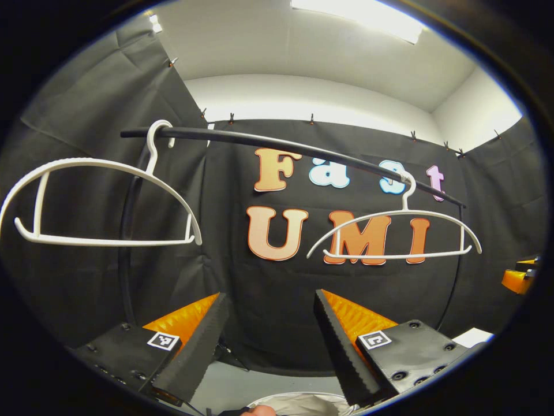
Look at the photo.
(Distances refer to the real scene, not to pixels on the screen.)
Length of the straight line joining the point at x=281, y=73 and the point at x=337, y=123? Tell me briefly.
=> ~1.276 meters
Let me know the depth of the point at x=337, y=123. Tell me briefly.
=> Roughly 1.135 meters.
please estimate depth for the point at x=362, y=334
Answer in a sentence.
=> That's 0.072 meters.
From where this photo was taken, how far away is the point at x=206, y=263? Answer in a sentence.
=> I'd estimate 0.971 meters.
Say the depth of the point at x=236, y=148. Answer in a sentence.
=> Its depth is about 1.097 meters.
